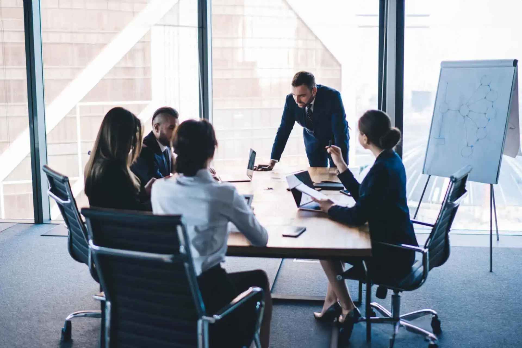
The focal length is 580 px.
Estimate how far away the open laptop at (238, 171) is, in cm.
386.3
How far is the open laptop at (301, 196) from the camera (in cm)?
297.9
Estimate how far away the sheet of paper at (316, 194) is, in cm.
280.5
